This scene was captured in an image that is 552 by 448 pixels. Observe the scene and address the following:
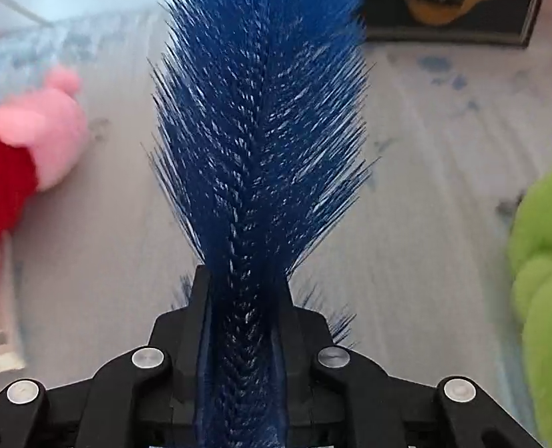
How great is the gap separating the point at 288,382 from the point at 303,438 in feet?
0.037

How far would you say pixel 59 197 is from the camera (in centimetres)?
29.4

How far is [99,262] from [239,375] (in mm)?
194

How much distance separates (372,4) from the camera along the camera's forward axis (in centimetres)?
36.4

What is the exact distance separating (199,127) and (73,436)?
0.249 ft

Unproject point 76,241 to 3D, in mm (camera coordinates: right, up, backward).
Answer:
(-142, -16, -271)

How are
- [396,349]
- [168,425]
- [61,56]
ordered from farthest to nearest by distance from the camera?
[61,56] > [396,349] > [168,425]

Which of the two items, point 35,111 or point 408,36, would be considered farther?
point 408,36

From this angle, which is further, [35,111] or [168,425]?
[35,111]

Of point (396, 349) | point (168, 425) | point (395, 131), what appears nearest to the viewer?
point (168, 425)

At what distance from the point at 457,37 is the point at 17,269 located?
48.0cm

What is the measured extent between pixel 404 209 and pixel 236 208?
8.31 inches

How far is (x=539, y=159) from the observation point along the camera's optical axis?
1.005 feet

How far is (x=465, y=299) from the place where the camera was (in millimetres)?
245

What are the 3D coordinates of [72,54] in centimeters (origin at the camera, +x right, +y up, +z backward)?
(-24.1, 19.7, -41.4)

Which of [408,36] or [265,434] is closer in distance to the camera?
[265,434]

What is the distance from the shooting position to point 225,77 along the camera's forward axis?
9.7cm

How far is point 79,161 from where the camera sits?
315 mm

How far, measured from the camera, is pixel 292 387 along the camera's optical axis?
7.2 centimetres

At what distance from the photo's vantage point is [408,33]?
1.279 feet

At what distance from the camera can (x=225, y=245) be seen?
0.331ft

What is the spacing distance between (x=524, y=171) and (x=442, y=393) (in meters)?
0.302

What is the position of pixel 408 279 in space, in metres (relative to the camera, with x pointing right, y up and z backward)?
(0.085, -0.037, -0.255)
